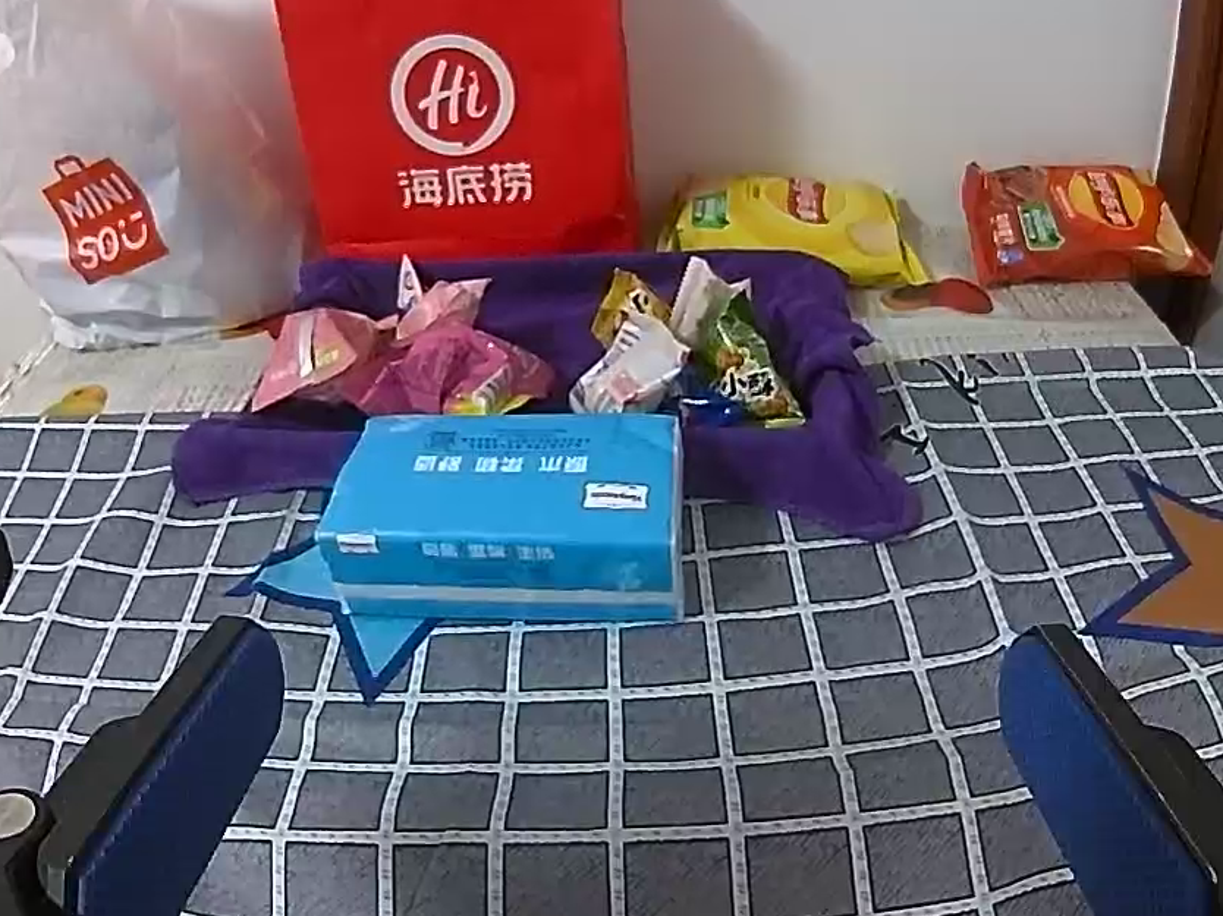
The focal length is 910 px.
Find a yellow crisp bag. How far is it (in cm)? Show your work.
Position in the image: (832, 222)
Edges: (682, 201), (904, 242)
Apparent span = sqrt((904 - 682)^2 + (242 - 201)^2) = 226 px
Physical span: about 16.4 cm
Distance from the camera = focal length * physical span / apparent span = 910 * 16.4 / 226 = 66.0 cm
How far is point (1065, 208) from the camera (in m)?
0.640
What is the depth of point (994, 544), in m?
0.409
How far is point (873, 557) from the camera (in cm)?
41.4
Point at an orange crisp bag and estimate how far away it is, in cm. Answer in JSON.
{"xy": [1036, 222], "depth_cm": 63.5}
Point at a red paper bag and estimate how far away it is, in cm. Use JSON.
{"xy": [458, 50], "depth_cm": 55.4}
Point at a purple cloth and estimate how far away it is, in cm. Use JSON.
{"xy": [824, 466], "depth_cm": 43.3}
